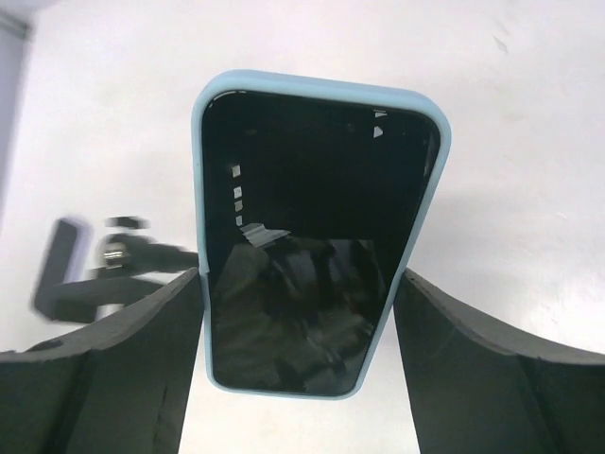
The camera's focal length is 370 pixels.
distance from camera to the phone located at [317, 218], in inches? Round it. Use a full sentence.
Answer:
The range from the camera to the phone located at [317, 218] is 5 inches.
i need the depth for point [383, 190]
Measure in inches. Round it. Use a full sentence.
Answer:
Along the camera's viewing axis, point [383, 190] is 4 inches out.
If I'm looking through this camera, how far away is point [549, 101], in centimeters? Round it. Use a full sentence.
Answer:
The range from the camera to point [549, 101] is 29 centimeters.
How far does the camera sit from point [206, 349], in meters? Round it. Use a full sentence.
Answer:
Seen from the camera, point [206, 349] lies at a depth of 0.16 meters.
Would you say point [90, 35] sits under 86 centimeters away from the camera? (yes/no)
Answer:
yes
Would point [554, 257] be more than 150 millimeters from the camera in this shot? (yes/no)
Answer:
yes
